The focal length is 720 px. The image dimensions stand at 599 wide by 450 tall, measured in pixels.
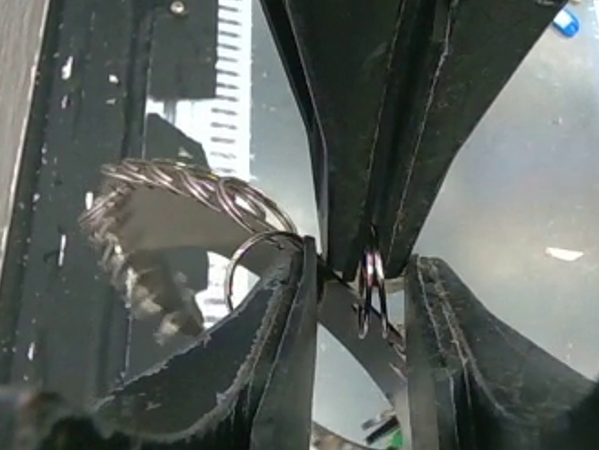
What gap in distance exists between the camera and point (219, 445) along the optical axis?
2.15 inches

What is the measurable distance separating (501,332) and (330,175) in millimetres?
41

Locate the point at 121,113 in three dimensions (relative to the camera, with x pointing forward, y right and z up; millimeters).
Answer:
(469, -113, 72)

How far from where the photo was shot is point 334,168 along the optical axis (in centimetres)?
12.0

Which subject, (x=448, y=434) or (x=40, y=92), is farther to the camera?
(x=40, y=92)

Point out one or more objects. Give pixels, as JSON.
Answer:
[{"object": "green tag", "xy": [395, 438]}, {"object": "dark flat key", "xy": [365, 347]}]

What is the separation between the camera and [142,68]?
19.11 inches

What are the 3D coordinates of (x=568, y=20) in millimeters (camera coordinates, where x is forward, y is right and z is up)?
(618, 245, 186)

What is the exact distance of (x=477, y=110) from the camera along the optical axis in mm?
111

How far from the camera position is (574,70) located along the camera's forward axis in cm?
60.6

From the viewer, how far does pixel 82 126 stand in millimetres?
459

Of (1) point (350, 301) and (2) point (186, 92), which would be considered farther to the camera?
(2) point (186, 92)

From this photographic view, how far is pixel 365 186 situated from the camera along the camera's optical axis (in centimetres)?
12.4

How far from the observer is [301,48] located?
0.10m

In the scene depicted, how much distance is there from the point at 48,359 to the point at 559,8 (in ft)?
1.22

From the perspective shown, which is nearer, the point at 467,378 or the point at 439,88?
the point at 467,378

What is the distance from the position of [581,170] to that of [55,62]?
40.4 cm

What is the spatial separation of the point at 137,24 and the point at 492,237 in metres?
0.29
